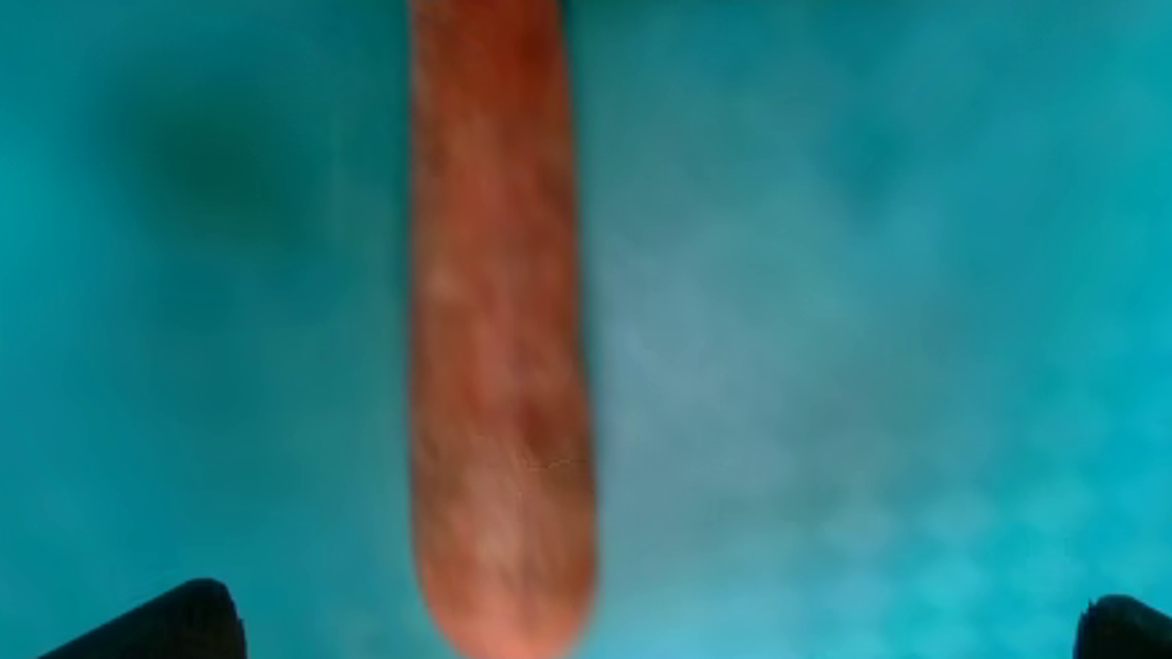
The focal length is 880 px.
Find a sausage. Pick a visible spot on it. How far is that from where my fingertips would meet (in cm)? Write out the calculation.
Where the fingertips would meet: pixel (655, 629), depth ~ 9.5 cm
Sausage: pixel (501, 439), depth ~ 11.2 cm
Ahead = object depth - fingertip depth = 11.2 - 9.5 = 1.7 cm
Right of the fingertips ~ -2.0 cm
Down from the fingertips ~ -1.8 cm
Distance = sqrt(ahead**2 + right**2 + down**2) = sqrt(1.7**2 + (-2.0)**2 + (-1.8)**2) = 3.2 cm
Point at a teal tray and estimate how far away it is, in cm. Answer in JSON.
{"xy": [1044, 98], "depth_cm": 11.8}
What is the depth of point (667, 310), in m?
0.131
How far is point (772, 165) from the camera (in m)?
0.121
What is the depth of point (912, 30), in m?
0.112
